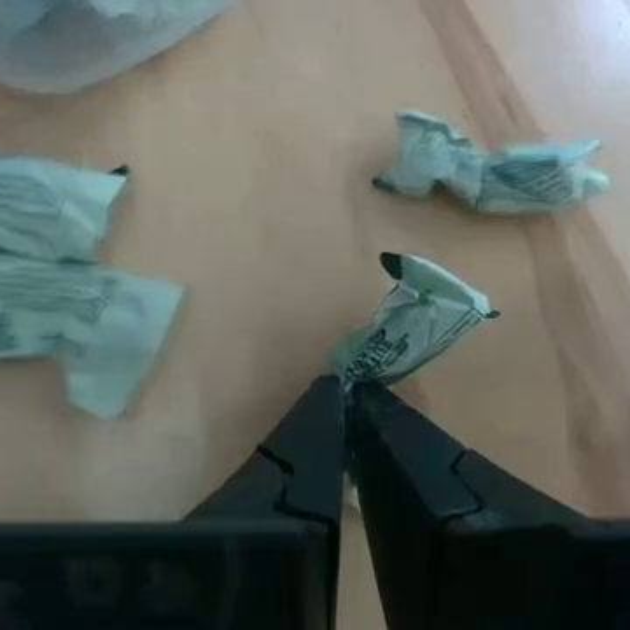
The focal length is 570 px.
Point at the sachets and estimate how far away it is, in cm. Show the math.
Location: (422, 329)
Opposite edges: (331, 355), (453, 276)
Apparent size = sqrt((453 - 331)**2 + (355 - 276)**2) = 145 px
True size ~ 2.8 cm
Distance from the camera = focal length * true size / apparent size = 570 * 2.8 / 145 = 11.0 cm
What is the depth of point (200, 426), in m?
0.108
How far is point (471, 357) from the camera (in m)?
0.118
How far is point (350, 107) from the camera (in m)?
0.131
